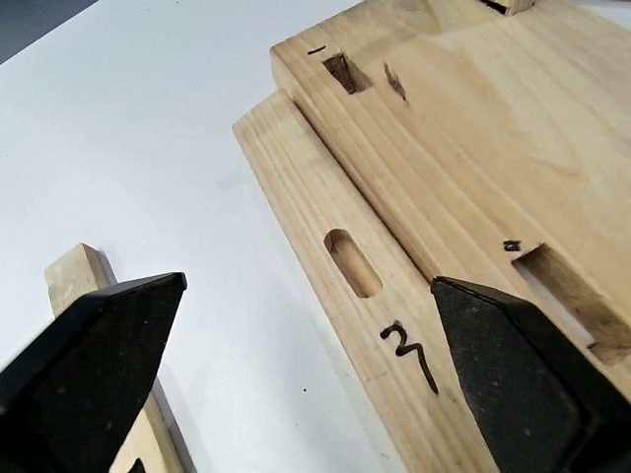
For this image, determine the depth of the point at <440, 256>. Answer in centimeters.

about 12.1 cm

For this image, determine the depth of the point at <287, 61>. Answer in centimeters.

about 17.7 cm

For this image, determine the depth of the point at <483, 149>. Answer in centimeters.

about 13.3 cm

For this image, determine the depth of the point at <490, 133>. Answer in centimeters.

about 13.5 cm

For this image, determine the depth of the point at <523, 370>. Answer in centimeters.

about 6.1 cm

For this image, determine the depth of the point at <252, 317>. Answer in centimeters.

about 14.0 cm

